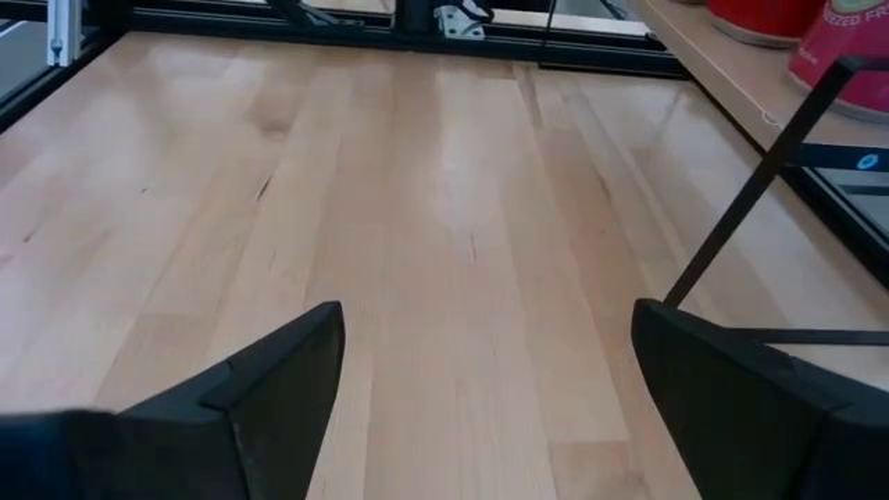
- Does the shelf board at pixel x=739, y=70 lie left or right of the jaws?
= right
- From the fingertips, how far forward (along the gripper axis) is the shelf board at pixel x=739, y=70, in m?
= 0.154
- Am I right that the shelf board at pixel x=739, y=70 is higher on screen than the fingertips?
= yes
